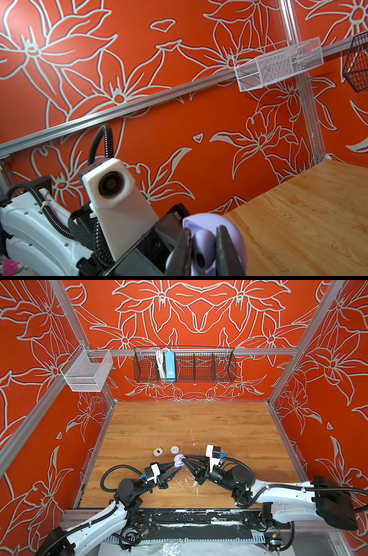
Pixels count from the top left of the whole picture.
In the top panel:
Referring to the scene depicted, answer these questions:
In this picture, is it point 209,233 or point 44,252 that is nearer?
point 209,233

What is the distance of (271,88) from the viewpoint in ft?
2.331

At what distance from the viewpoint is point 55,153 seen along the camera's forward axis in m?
0.593

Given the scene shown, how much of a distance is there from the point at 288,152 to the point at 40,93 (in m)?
0.873

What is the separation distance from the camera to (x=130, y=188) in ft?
0.588

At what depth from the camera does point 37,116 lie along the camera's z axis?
575 mm

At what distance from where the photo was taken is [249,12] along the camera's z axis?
0.665 m

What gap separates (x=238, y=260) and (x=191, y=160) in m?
0.601

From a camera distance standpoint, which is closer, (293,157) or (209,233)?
(209,233)

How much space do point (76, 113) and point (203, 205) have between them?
0.496 m

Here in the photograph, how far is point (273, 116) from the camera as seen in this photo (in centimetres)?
72.2

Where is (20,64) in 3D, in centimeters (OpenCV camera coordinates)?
(-43.9, -18.7, 55.7)

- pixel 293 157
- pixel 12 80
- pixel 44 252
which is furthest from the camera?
pixel 293 157

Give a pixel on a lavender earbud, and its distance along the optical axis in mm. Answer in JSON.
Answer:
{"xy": [202, 255], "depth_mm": 90}

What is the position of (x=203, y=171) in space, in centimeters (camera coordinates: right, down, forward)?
(7.4, 11.1, 68.4)

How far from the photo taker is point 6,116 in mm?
563

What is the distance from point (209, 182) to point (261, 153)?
233 millimetres

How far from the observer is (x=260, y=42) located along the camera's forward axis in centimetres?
68.5
